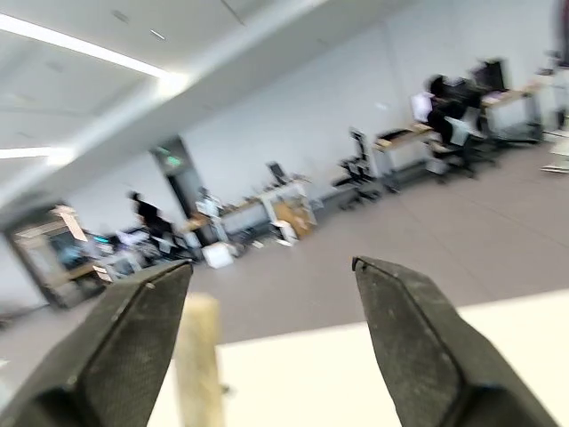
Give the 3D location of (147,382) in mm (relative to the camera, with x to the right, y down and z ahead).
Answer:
(-33, 36, 67)

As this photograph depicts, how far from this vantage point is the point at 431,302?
65 millimetres

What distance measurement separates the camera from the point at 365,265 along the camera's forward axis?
90 mm

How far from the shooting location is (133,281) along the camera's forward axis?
7.1 centimetres

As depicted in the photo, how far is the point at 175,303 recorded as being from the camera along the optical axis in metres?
0.083

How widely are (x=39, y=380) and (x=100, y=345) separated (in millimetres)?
11

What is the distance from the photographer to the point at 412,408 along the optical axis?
0.066 metres

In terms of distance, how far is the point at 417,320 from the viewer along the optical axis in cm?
6.2

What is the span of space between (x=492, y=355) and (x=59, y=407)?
0.262ft

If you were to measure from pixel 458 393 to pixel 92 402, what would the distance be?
67 millimetres

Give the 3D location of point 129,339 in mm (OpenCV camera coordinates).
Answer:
(-34, 23, 61)

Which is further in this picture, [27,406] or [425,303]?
[425,303]

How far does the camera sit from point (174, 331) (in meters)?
0.081

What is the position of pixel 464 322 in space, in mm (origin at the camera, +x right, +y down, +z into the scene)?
(42, 19, 61)

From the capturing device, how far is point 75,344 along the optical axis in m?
0.053

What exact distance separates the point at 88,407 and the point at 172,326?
30 millimetres

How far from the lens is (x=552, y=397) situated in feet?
0.775
